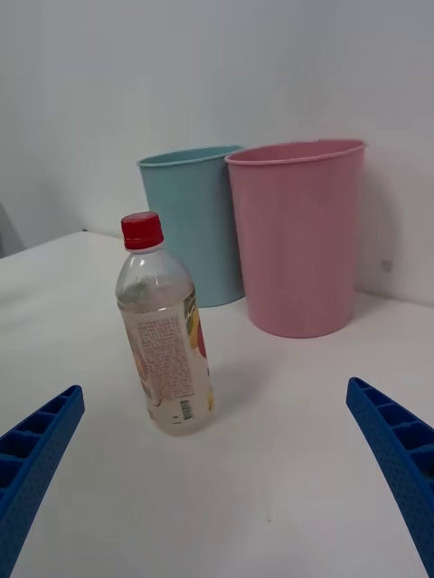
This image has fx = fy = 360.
[request] Depth estimate for point (x=217, y=176), please.
[reply] Around 18.6 inches.
[request] camera to point (x=339, y=134) distance pls
[reply] Around 18.6 inches.
[request] depth of point (x=386, y=194)
[reply] Around 18.3 inches.
